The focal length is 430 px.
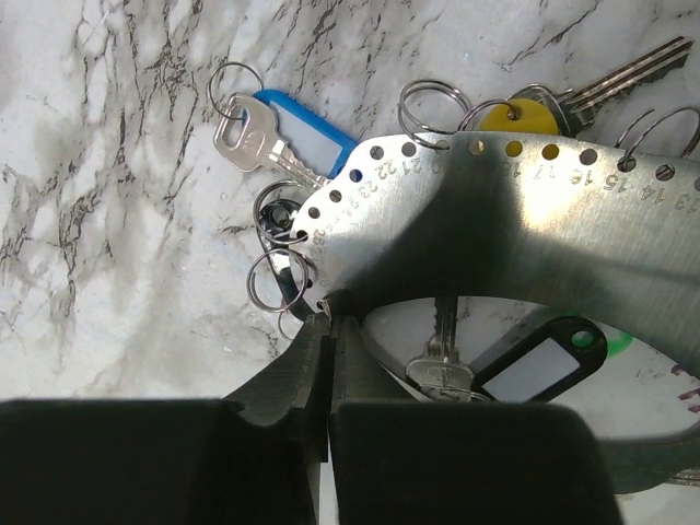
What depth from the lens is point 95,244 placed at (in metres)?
0.185

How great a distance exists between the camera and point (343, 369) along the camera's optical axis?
0.094m

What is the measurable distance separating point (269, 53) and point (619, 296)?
134 millimetres

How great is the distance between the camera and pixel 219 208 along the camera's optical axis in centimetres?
16.3

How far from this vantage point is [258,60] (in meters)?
0.143

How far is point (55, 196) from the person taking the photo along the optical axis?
184 mm

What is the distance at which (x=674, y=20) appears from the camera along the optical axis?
0.111 m

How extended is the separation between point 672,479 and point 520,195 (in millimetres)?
113

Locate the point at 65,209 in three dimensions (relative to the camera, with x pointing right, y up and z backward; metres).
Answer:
(-0.126, 0.025, -0.185)

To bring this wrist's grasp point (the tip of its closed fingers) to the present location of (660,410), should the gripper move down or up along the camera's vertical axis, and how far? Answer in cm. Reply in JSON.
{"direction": "down", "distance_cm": 2.8}

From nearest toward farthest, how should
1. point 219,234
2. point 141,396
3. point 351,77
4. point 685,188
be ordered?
point 685,188
point 351,77
point 219,234
point 141,396

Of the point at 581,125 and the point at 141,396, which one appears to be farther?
the point at 141,396

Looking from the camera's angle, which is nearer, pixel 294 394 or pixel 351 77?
pixel 294 394

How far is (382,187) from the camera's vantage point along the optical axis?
0.135 m

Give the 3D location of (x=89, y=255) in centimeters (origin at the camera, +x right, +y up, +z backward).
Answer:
(-11.7, 0.6, -18.8)

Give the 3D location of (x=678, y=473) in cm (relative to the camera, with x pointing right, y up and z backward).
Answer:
(11.0, -6.9, -14.3)

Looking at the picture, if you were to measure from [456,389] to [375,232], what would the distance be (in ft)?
0.211

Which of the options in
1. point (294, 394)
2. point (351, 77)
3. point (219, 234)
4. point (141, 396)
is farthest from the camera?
point (141, 396)

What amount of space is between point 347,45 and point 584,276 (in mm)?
101

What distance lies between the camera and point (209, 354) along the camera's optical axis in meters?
0.186

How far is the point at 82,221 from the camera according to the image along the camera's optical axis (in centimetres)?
18.4

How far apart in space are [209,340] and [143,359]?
40mm

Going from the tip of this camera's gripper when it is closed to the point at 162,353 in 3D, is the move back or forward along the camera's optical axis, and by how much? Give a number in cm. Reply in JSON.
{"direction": "forward", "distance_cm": 4.4}

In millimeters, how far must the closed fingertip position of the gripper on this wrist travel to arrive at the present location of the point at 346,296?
10

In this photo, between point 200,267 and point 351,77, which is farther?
point 200,267

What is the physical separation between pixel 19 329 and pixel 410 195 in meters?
0.212

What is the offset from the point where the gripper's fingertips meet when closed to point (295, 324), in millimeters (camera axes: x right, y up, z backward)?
(-16, -3, -20)
